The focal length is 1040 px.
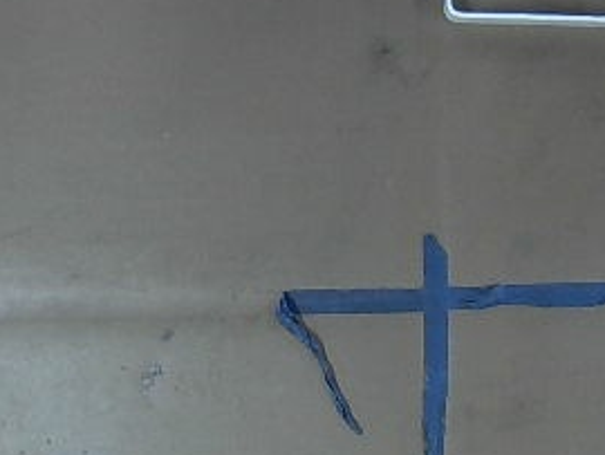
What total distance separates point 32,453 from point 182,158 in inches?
5.48

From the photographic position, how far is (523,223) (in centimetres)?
42.3

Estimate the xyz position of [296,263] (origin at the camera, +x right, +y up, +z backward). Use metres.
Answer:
(-0.002, -0.015, -0.428)

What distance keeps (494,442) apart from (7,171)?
22.8 cm

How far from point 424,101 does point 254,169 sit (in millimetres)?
73

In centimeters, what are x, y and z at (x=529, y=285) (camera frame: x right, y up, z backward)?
(9.3, -2.4, -42.4)

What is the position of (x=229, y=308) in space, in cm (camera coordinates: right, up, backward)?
(-3.0, -3.3, -43.1)

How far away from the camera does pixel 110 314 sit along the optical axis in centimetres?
43.3

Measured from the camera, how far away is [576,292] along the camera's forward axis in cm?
42.3

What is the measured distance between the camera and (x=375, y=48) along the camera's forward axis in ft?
1.388

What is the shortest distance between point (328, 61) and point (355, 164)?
1.65 inches

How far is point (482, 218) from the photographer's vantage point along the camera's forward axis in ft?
1.390

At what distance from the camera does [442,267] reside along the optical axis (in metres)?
0.425

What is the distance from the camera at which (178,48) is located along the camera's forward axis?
42.7 cm

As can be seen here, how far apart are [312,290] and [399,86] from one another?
0.292 ft

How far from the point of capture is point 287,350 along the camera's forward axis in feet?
1.411

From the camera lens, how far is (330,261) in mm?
428

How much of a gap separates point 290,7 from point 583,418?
20.5 cm
